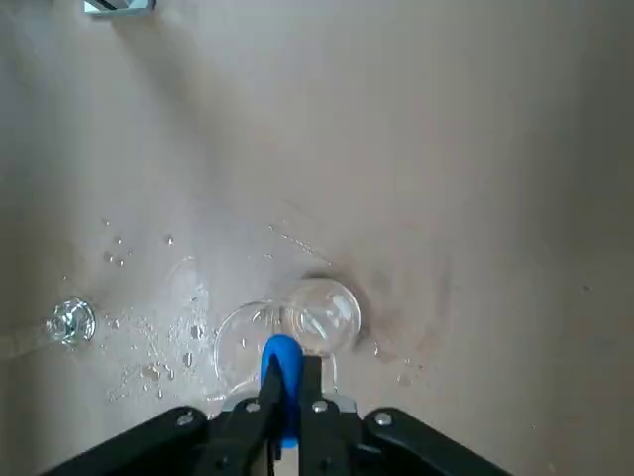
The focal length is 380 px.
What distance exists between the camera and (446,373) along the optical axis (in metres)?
0.351

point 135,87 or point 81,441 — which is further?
point 81,441

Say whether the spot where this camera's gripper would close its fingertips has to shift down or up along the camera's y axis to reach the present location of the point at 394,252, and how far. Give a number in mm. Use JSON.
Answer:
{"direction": "up", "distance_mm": 43}

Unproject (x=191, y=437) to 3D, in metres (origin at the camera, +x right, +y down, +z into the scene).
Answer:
(-0.033, 0.051, 0.099)

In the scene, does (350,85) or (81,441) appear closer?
(350,85)

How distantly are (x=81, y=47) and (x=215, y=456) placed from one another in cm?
49.8

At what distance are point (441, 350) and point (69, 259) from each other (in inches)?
16.84

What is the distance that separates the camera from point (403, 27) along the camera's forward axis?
0.339m

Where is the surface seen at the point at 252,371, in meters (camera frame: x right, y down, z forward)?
(-0.070, 0.138, 0.402)

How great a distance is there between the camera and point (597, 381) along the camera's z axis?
1.049 feet

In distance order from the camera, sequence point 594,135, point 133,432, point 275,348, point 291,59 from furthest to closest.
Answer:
point 291,59
point 594,135
point 275,348
point 133,432

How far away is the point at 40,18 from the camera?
438mm

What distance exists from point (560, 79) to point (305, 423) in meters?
0.342

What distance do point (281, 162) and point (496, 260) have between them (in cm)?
21.8

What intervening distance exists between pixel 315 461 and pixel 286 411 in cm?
5.1

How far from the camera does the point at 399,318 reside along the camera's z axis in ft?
1.176

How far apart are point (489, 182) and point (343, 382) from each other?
231 mm

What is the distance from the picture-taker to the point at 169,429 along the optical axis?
9.8 centimetres

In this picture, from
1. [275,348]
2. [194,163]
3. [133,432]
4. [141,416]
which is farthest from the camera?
[141,416]

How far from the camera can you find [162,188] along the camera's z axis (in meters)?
0.413

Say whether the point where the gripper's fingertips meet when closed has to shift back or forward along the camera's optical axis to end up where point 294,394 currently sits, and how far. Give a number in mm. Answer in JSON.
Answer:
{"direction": "back", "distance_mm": 27}

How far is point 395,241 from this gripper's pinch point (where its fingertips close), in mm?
221

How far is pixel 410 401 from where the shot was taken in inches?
14.22

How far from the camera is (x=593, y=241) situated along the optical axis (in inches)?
12.32

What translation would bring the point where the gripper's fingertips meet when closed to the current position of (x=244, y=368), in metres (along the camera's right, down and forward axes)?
(-0.070, 0.081, 0.248)

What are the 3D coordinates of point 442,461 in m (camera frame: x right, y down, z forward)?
(0.028, 0.050, 0.085)
